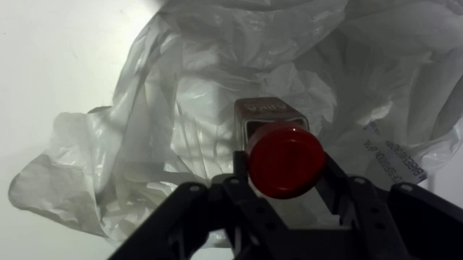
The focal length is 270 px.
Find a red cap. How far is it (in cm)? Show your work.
Location: (285, 152)
Endpoints: (248, 164), (324, 154)
Size in pixels = √((324 - 248)² + (164 - 154)²) = 77 px
True size ≈ 4.3 cm
Distance = focal length × true size / size in pixels = 270 × 4.3 / 77 = 15.1 cm
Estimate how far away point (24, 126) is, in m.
0.29
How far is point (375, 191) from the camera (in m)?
0.12
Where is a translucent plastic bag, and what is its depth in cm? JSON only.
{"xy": [365, 70], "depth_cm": 26.5}
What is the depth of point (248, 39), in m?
0.25
